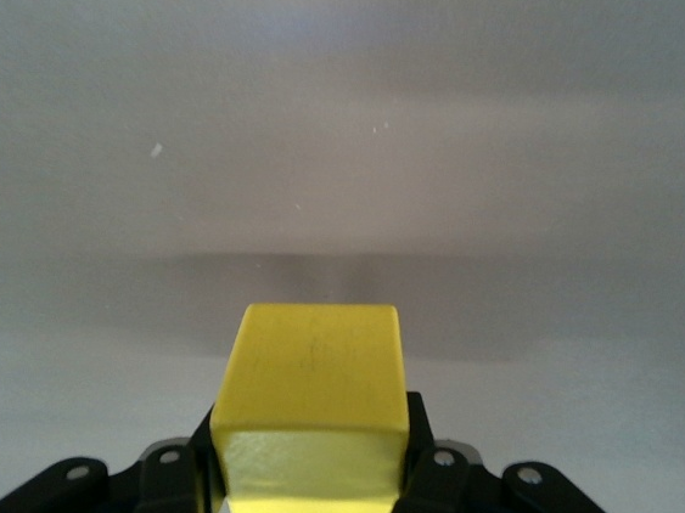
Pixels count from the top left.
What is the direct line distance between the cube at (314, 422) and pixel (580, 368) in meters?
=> 0.164 metres
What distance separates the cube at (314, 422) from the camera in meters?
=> 0.117 metres
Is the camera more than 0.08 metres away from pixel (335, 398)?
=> yes
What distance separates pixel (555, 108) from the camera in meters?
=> 0.161 metres
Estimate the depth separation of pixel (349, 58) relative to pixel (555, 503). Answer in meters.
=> 0.061 metres
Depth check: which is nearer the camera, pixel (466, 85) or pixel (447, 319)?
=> pixel (466, 85)
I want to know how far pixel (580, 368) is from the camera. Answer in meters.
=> 0.225 metres
